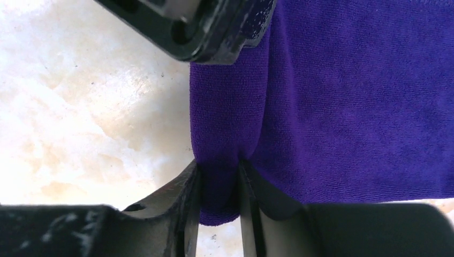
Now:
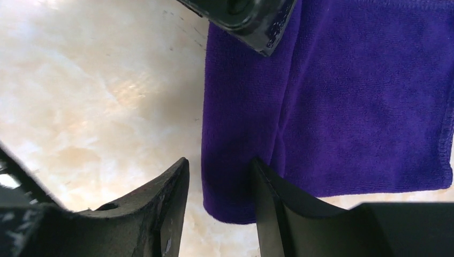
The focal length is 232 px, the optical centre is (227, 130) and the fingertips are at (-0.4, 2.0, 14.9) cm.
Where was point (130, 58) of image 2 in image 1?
[118, 86]
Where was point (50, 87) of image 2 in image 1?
[28, 118]
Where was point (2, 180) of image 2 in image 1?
out of view
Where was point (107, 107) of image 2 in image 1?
[93, 138]
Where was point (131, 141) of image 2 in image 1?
[120, 172]
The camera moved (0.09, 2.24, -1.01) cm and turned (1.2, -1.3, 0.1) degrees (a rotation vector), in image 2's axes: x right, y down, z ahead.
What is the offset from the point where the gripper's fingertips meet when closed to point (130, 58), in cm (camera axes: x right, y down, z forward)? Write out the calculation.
Same point in image 1: (118, 86)
Lens distortion: small
Corrected for the turn = (118, 86) rotated by (-1.2, 1.3, -0.1) degrees = (125, 92)
Shift in y = 92 - 58 = 34 px
Pixels from centre = 92 - 130 = -38 px
Depth = (focal length * move down - pixels from centre * move ahead) / shift = (232 * 2.24 - (-38) * (-1.01)) / 34 = (519.68 - 38.38) / 34 = 481.3 / 34 = 14.2 cm
Right of the camera = (x - centre x) * depth / focal length = (130 - 227) * 14.2 / 232 = -5.9 cm
Down from the camera = (y - centre y) * depth / focal length = (58 - 130) * 14.2 / 232 = -4.4 cm
Offset = (right, down, depth) - fingertips = (-5.9, -4.4, 14.2) - (-0.4, 2.0, 14.9) = (-5.5, -6.4, -0.7) cm
Between the fingers? no
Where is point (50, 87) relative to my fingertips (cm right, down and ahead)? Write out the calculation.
Same point in image 1: (28, 118)
Lens distortion: small
Corrected for the turn = (28, 118) rotated by (-1.2, 1.3, -0.1) degrees = (37, 123)
Shift in y = 123 - 87 = 36 px
Pixels from centre = 123 - 130 = -7 px
Depth = (focal length * move down - pixels from centre * move ahead) / shift = (232 * 2.24 - (-7) * (-1.01)) / 36 = (519.68 - 7.07) / 36 = 512.61 / 36 = 14.2 cm
Right of the camera ~ -11.0 cm
Down from the camera ~ -2.7 cm
Offset = (right, down, depth) - fingertips = (-11.0, -2.7, 14.2) - (-0.4, 2.0, 14.9) = (-10.6, -4.7, -0.7) cm
Between the fingers? no
